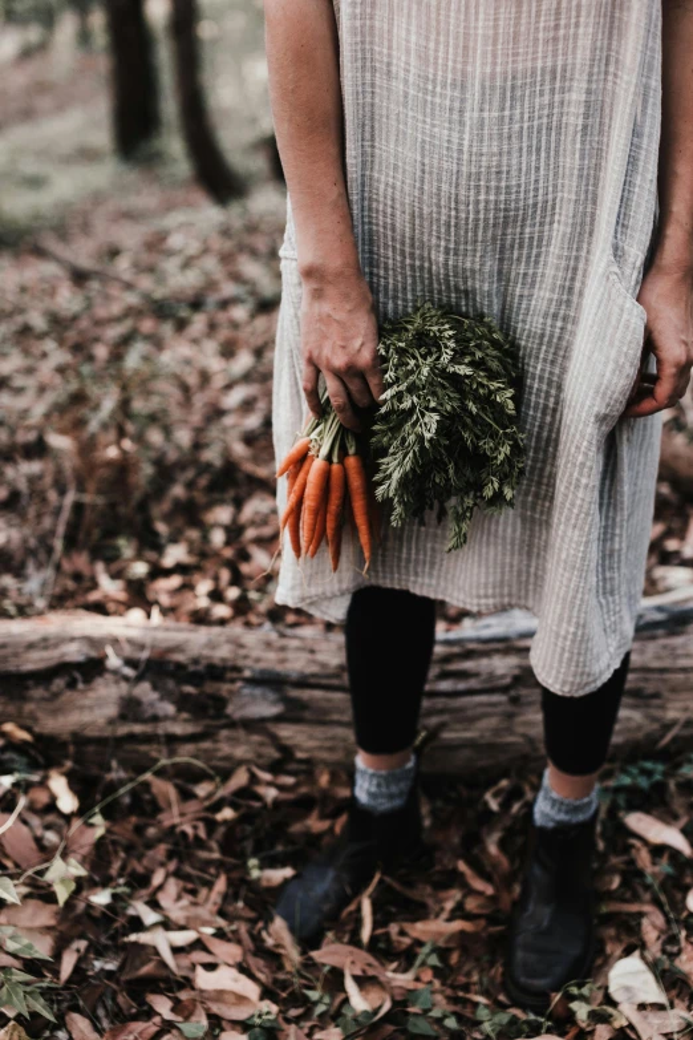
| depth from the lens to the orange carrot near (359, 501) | 1.2 m. |
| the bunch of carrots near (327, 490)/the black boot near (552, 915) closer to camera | The bunch of carrots. |
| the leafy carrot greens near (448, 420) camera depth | 1.1 m. |
